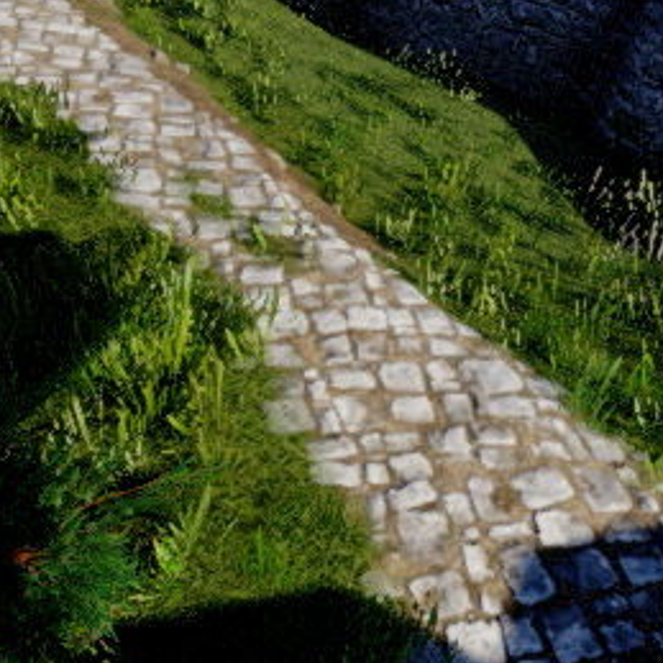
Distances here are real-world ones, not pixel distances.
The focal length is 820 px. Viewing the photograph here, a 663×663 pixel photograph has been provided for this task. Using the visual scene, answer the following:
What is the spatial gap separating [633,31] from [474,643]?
1191 cm

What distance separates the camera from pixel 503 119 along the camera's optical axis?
14.5 meters

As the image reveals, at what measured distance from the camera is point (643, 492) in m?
6.27

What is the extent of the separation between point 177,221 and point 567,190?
671 centimetres

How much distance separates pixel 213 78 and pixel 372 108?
7.85 feet

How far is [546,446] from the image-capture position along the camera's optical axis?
641cm

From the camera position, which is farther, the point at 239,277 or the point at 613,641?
the point at 239,277

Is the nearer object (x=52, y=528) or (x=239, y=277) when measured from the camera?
(x=52, y=528)

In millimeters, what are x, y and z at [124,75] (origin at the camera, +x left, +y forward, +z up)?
(2481, 9710, 3066)

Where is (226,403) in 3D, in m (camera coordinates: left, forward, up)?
(0.73, 6.33, -0.46)

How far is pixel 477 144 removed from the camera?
43.9 feet

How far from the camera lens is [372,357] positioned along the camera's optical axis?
6874 mm

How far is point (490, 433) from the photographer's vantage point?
643cm

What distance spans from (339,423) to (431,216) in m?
4.54

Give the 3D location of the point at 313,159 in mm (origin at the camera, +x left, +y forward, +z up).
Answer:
(235, 10604, 2247)

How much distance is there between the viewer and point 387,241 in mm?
9408

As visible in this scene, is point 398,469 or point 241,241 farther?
point 241,241

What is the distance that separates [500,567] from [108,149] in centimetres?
550

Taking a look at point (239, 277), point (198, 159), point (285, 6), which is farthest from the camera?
point (285, 6)

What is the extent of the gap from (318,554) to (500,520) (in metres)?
1.24

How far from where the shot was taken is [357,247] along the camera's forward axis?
799 cm

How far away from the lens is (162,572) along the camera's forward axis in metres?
5.38

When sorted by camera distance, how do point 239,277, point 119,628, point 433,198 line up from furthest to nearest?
point 433,198 > point 239,277 > point 119,628
